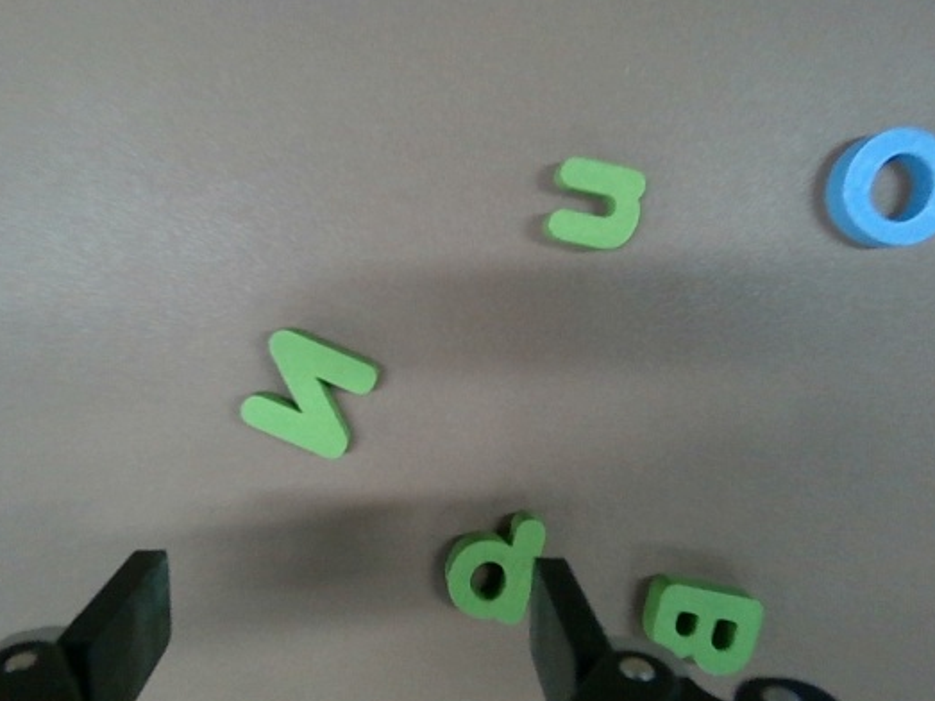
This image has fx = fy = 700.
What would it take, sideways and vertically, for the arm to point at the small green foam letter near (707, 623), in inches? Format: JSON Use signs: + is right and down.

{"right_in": 4, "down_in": 1}

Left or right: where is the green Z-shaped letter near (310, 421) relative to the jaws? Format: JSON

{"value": "left"}

